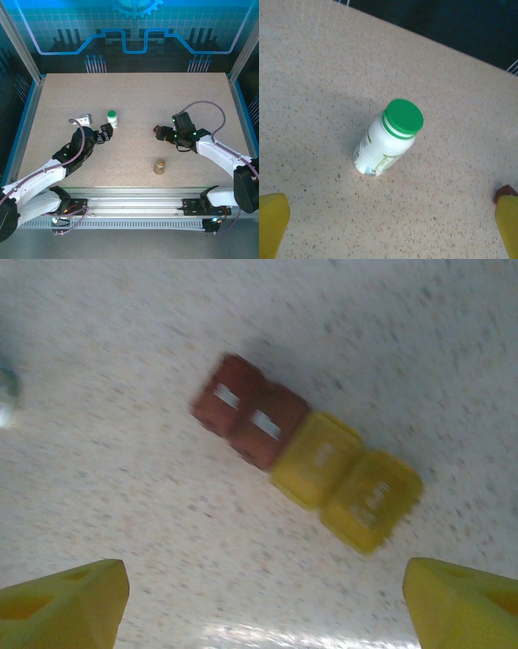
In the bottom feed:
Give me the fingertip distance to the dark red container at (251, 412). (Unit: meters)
0.087 meters
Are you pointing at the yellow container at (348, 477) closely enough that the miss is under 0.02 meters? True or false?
False
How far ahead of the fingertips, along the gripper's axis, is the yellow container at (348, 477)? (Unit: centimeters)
5.3 centimeters
